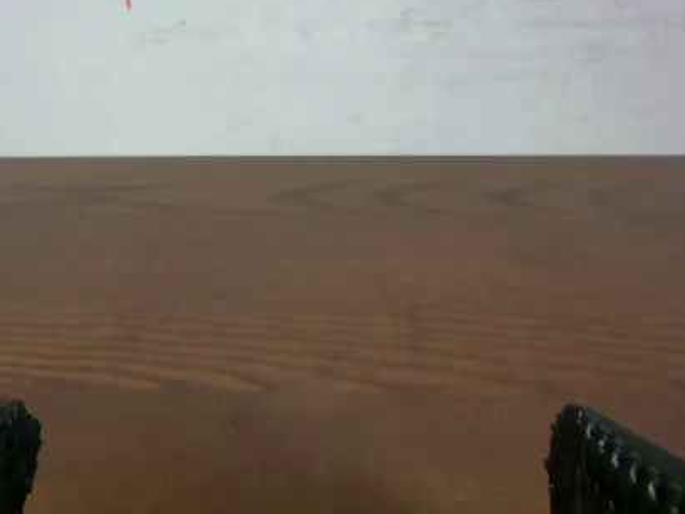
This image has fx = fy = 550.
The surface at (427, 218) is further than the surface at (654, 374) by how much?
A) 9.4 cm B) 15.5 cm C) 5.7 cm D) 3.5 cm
B)
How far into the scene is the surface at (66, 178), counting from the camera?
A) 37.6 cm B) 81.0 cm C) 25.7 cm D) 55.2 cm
D)
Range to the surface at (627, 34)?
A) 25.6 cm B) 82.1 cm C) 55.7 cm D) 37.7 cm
C)
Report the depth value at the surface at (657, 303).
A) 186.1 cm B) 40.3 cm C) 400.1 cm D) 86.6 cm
B)
